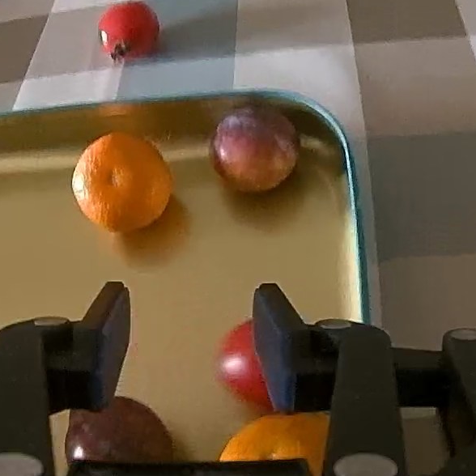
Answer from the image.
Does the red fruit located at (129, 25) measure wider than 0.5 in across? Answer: yes
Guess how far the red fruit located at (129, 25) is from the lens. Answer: Somewhere near 12.7 in.
